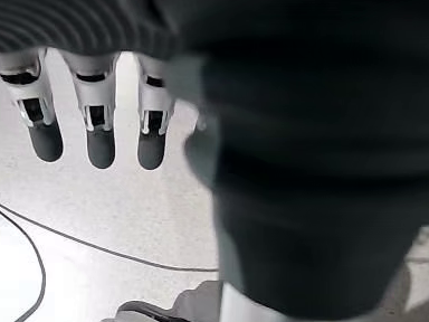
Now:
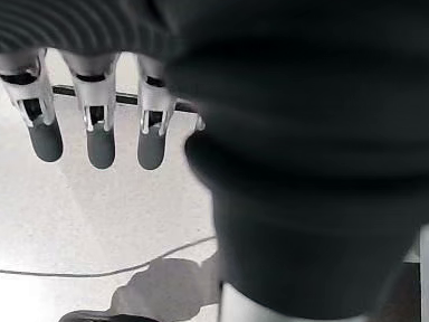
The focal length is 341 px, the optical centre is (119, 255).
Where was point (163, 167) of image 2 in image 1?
hidden
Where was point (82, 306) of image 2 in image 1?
[145, 298]
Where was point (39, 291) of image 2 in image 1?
[109, 271]
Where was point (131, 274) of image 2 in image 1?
[202, 280]
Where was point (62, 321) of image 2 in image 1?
[123, 306]
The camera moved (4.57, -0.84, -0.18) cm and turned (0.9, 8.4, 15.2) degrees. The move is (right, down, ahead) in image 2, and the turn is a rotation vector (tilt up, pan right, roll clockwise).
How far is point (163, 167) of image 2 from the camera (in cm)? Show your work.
Match in image 1: hidden, so can't triangulate
Estimated depth ≈ 65.4 cm
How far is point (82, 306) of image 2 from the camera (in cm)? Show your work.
Match in image 1: (145, 298)
Lens distortion: small
With the camera's turn undone = (145, 298) rotated by (-0.9, -8.4, -15.2) degrees = (107, 302)
Shift in x = 107 - 82 = 25 px
Pixels from centre = 107 - 119 = -12 px
Depth = (focal length × move right - pixels from centre × move ahead) / shift = (341 × 4.57 - (-12) × (-0.18)) / 25 = (1558.37 - 2.16) / 25 = 1556.21 / 25 = 62.2 cm
